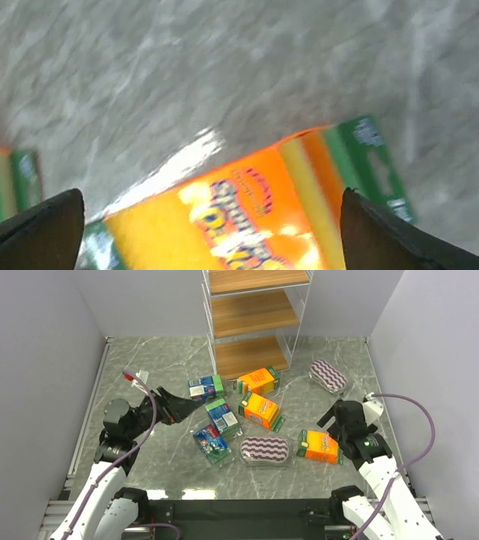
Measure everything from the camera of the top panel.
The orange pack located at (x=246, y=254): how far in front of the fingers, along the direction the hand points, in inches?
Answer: 0.6 in
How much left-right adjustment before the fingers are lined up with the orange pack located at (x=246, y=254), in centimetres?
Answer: 1.5 cm right
